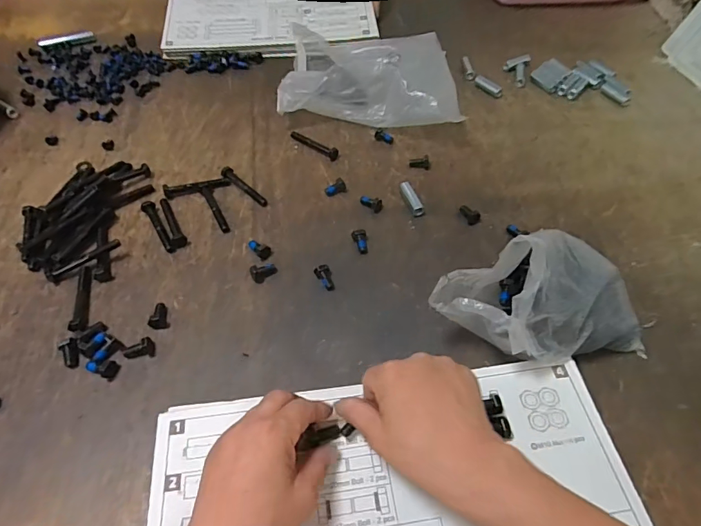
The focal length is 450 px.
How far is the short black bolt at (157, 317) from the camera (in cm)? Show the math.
Edges: (159, 302), (159, 329)
Physical span ≈ 2.8 cm
Span in the image = 329 − 302 = 27 px
Distance = focal length × physical span ÷ span in the image = 450 × 2.8 ÷ 27 = 46.7 cm
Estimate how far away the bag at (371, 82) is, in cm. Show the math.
Edges: (277, 86), (458, 97)
Physical span ≈ 27.3 cm
Span in the image = √((458 − 277)² + (97 − 86)²) = 181 px
Distance = focal length × physical span ÷ span in the image = 450 × 27.3 ÷ 181 = 67.9 cm
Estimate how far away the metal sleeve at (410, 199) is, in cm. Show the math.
Edges: (402, 182), (421, 215)
Physical span ≈ 4.8 cm
Span in the image = √((421 − 402)² + (215 − 182)²) = 38 px
Distance = focal length × physical span ÷ span in the image = 450 × 4.8 ÷ 38 = 56.8 cm
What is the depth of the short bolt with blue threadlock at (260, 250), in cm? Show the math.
Edges: (250, 239), (268, 258)
Physical span ≈ 2.9 cm
Span in the image = √((268 − 250)² + (258 − 239)²) = 26 px
Distance = focal length × physical span ÷ span in the image = 450 × 2.9 ÷ 26 = 50.2 cm
